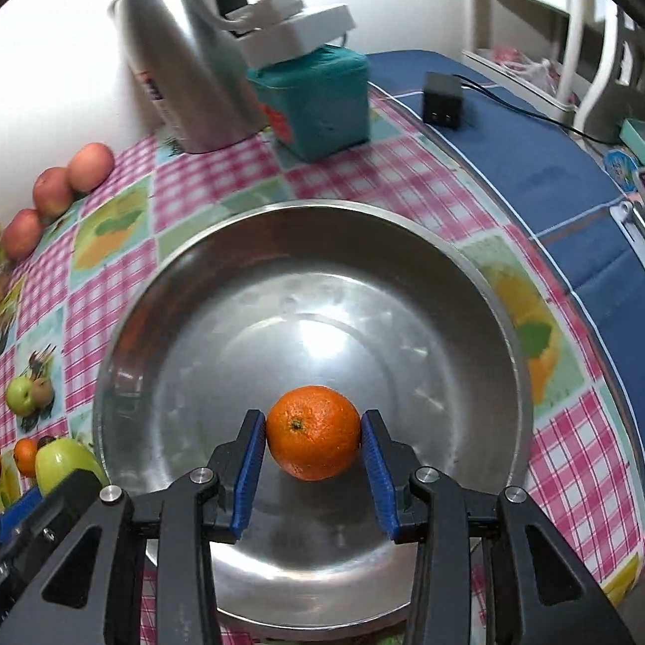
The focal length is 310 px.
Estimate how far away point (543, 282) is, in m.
0.155
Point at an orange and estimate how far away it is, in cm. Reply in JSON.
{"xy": [313, 431], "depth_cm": 10.9}
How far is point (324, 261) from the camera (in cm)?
18.2
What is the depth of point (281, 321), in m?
0.181
